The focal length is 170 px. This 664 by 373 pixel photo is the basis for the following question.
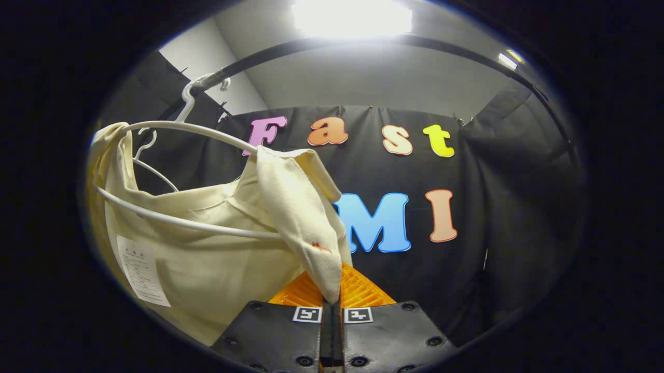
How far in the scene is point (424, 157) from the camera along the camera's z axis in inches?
30.66

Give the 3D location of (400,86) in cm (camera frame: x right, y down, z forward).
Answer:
(101.7, -177.8, 188.6)

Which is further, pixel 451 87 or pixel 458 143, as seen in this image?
pixel 451 87

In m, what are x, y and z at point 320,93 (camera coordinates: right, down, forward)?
(-0.205, -1.806, 2.285)

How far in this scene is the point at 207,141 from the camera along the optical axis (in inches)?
34.19

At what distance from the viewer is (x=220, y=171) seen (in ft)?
2.774

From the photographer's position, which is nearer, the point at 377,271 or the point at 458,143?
the point at 377,271

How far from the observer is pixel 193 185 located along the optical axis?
2.465 ft

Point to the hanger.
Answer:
(182,125)

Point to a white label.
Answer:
(140, 269)

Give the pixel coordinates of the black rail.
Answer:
(363, 41)

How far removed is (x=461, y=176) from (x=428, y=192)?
0.281 metres

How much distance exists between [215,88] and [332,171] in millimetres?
2295

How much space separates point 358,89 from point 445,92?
1425mm

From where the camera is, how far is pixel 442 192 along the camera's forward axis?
0.695m

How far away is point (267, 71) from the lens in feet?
5.881

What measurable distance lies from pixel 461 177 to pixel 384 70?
2.066m

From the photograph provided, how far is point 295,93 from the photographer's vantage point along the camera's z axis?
230.1 cm

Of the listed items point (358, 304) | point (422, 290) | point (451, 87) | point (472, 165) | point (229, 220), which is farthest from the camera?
point (451, 87)

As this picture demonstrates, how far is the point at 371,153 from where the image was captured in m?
0.810
